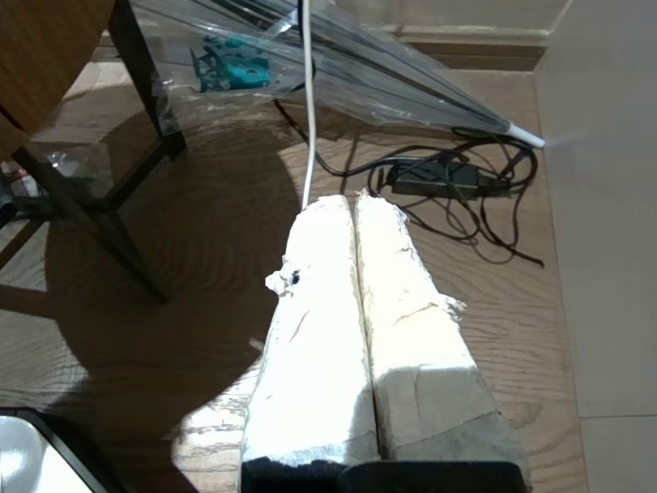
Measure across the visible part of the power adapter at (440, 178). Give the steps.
Real span ≈ 13.2 cm
Endpoints: (387, 175), (508, 184)
Span in the image = sqrt((508 - 387)^2 + (184 - 175)^2) = 121 px
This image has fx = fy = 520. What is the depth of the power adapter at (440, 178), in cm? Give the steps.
Depth = focal length * real span / span in the image = 520 * 13.2 / 121 = 56.7 cm
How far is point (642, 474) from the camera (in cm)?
36.9
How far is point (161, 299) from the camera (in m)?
0.524
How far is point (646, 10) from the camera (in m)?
0.386
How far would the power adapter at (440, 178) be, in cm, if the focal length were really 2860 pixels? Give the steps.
Depth = focal length * real span / span in the image = 2860 * 13.2 / 121 = 312.0 cm
